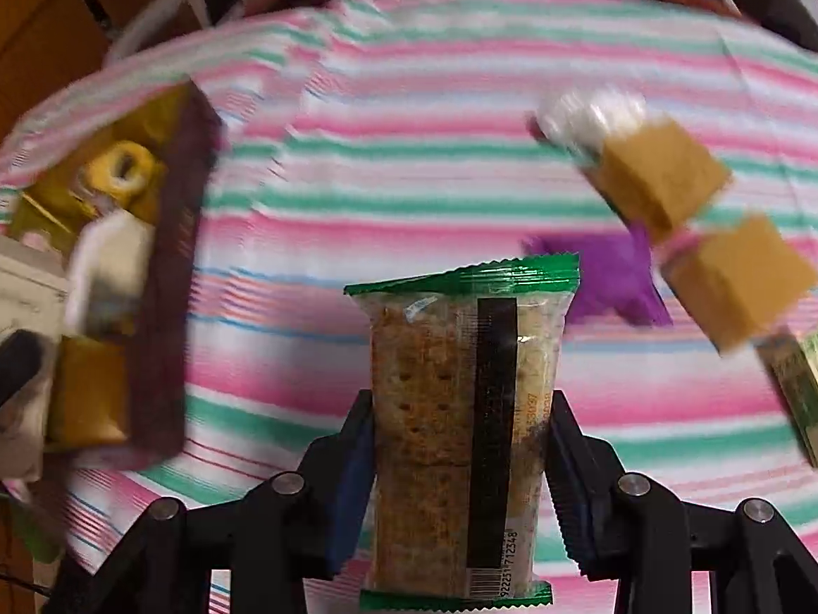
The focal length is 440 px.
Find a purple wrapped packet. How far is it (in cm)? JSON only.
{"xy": [608, 273], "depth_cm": 19.0}
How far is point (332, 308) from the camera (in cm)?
22.6
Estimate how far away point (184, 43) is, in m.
0.415
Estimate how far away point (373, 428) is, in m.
0.098
